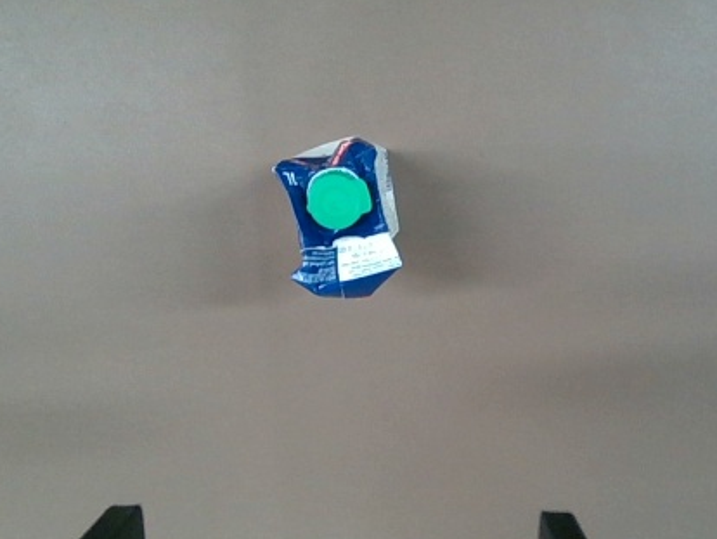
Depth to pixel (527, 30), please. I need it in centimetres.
Its depth is about 53.0 centimetres.
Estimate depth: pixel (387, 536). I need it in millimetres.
610 millimetres.
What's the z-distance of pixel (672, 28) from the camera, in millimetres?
It's roughly 525 millimetres from the lens.
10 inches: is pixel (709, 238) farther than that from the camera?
yes
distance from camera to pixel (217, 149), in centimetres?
The depth is 55.6 centimetres.
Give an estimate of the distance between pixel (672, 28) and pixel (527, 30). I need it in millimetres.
117 millimetres or so.
